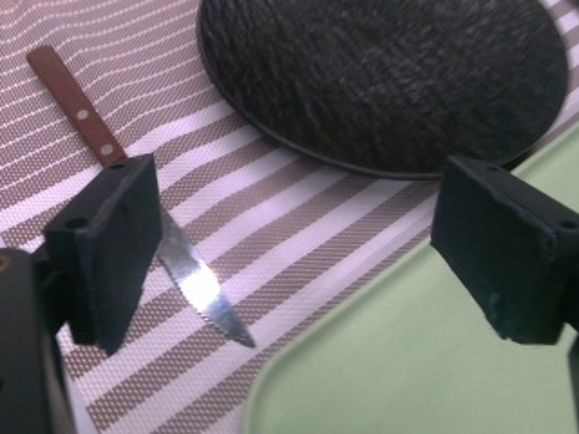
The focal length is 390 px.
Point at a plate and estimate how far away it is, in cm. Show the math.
Position in the image: (382, 76)
Edge pixels: (218, 87), (567, 87)
Apparent size = 567 - 218 = 349 px
Actual size: about 18.0 cm
Distance from the camera = focal length * actual size / apparent size = 390 * 18.0 / 349 = 20.1 cm
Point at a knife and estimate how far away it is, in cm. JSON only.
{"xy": [194, 279], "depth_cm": 17.4}
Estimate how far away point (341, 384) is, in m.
0.153
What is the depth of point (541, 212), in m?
0.078
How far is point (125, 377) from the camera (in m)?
0.155
